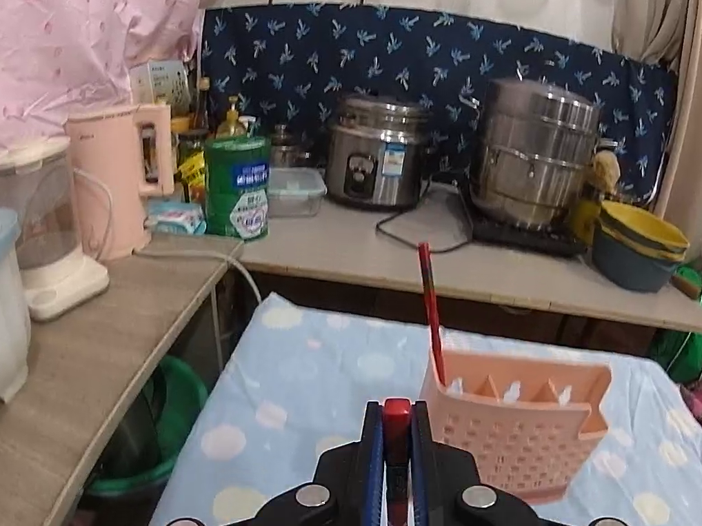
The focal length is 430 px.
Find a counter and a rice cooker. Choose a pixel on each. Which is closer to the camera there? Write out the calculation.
Counter: pixel (51, 380), depth ≈ 35.3 cm
Rice cooker: pixel (378, 152), depth ≈ 90.1 cm
Compare the depths: 35.3 < 90.1
Closer to the camera: counter
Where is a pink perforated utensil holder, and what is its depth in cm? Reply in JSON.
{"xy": [516, 442], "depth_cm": 33.6}
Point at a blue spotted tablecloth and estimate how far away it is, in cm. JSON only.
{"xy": [285, 407], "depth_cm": 45.3}
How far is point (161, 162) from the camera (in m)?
0.574
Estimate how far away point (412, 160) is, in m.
0.954
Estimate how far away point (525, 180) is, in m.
0.844
